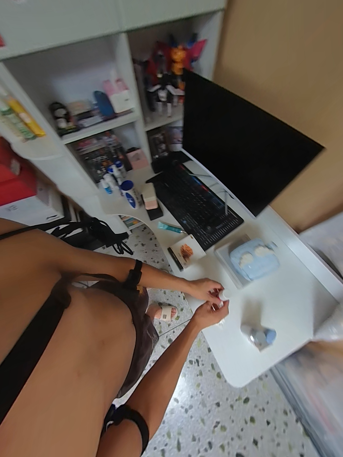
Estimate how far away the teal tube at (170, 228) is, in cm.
79.2
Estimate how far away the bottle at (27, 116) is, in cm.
68.3
